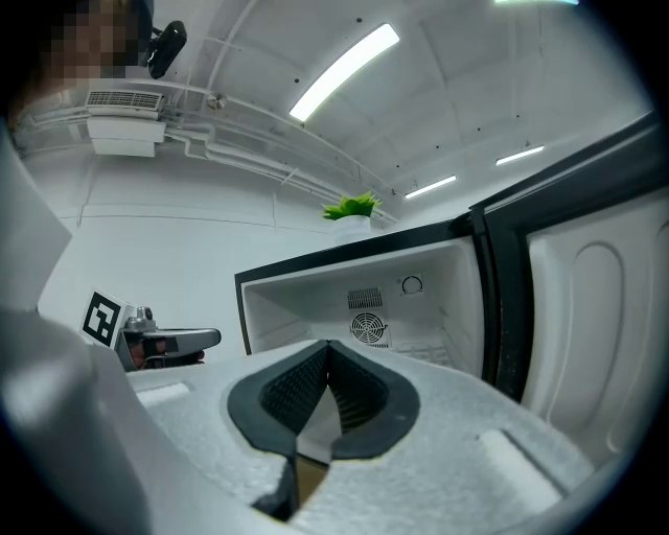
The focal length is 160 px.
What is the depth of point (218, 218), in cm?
180.3
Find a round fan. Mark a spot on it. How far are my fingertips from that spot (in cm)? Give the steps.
Where the fingertips would meet: at (322, 338), depth ≈ 10.7 cm
Round fan: at (368, 327), depth ≈ 37.7 cm
Ahead = object depth - fingertip depth = 37.7 - 10.7 = 27.0 cm
Right of the fingertips ≈ 9.9 cm
Down from the fingertips ≈ 10.6 cm
Straight-line distance = sqrt(ahead^2 + right^2 + down^2) = sqrt(27.0^2 + 9.9^2 + 10.6^2) = 30.6 cm
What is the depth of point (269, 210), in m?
2.356
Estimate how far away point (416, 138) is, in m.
2.621
